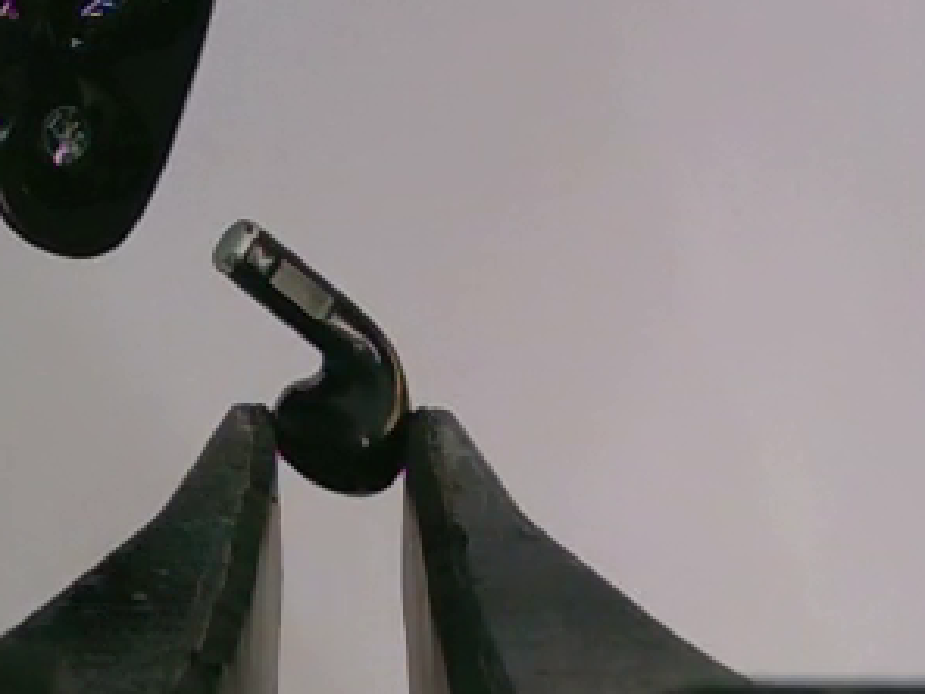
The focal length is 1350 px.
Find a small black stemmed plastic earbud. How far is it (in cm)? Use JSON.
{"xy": [339, 417], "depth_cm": 13.9}
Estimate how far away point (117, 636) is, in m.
0.09
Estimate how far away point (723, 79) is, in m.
0.78
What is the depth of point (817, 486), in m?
0.74
